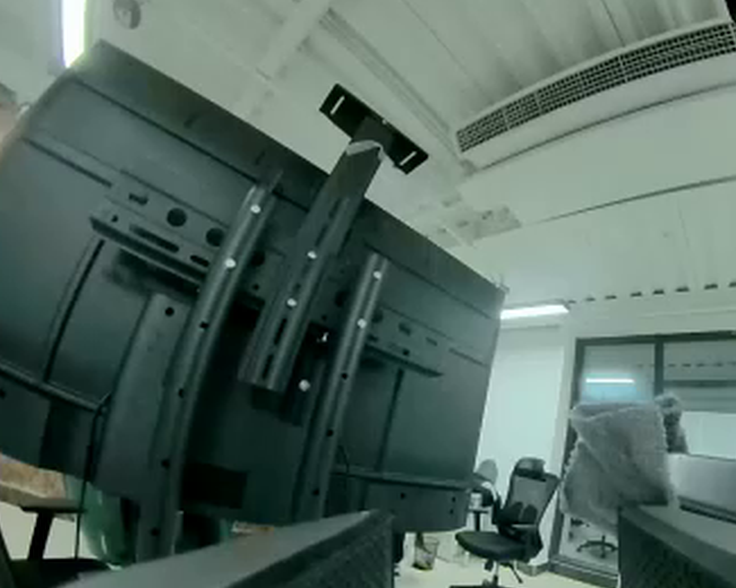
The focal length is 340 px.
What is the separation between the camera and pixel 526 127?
1424mm

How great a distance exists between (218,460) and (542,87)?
1.685m

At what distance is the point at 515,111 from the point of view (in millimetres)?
1423

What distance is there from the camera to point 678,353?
2.480 metres

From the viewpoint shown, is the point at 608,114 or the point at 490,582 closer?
the point at 608,114

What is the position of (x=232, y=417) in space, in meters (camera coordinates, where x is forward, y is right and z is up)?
(0.563, -0.230, -0.190)

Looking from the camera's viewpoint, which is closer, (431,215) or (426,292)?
(426,292)

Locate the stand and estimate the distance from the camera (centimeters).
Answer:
(311, 279), 61.5 centimeters

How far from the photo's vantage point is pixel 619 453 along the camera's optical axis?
2.69 inches

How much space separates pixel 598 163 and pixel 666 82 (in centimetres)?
53.6

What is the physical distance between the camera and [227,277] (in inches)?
20.22

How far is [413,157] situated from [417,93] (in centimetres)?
131.1

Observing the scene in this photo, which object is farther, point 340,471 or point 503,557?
point 503,557

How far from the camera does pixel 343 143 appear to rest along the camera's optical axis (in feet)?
7.950

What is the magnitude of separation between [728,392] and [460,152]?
3245 mm

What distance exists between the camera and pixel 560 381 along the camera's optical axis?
3.328 metres

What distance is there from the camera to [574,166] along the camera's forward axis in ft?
4.866

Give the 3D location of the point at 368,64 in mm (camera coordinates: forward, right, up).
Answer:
(1802, -78, 1242)
